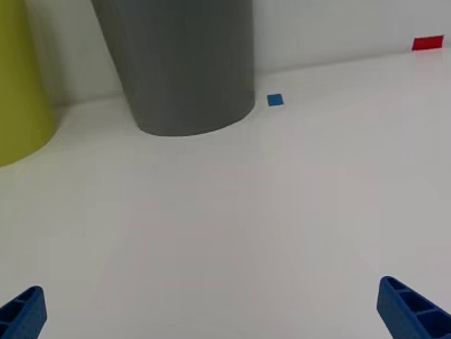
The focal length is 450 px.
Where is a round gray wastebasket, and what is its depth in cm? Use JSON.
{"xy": [176, 15], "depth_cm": 45.2}
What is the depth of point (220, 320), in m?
0.283
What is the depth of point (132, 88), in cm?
51.9
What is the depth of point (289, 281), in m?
0.303
